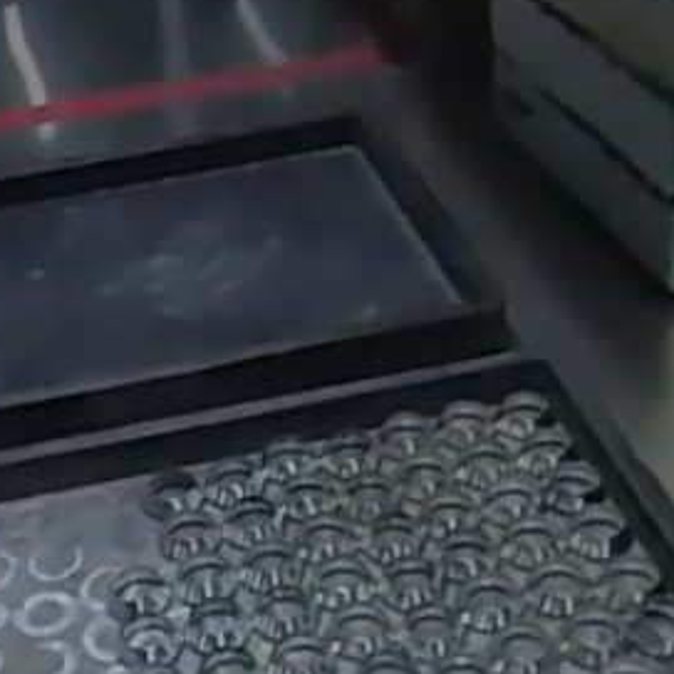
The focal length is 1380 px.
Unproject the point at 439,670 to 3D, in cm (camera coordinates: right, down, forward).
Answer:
(5.8, 18.8, 77.2)

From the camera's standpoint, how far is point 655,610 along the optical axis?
2.612 ft

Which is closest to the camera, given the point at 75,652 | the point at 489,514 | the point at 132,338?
the point at 75,652

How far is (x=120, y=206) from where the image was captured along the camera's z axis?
130.2 cm

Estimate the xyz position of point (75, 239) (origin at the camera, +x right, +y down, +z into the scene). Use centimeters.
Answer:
(-24.1, -9.0, 127.0)

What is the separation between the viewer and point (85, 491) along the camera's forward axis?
0.92 metres

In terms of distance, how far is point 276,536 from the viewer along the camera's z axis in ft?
2.85

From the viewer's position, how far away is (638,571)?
0.83 meters

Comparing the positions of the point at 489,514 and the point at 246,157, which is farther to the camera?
the point at 246,157

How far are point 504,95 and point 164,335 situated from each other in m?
0.42

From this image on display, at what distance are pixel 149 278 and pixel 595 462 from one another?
1.445 feet

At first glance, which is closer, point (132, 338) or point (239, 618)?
point (239, 618)

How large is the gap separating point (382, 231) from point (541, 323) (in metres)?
0.16

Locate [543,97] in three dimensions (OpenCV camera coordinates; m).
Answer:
(0.179, -0.207, 1.239)

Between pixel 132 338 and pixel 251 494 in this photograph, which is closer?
pixel 251 494

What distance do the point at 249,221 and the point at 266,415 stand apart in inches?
13.51

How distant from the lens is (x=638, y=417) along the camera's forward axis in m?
1.16

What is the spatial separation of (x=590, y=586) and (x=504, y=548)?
6.0 centimetres

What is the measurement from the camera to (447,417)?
0.96 metres

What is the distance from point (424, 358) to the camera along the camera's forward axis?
981 mm

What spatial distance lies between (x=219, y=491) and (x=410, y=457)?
131mm

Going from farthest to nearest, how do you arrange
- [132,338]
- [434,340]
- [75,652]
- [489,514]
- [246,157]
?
[246,157] > [132,338] > [434,340] > [489,514] > [75,652]

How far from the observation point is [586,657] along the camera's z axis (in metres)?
0.78
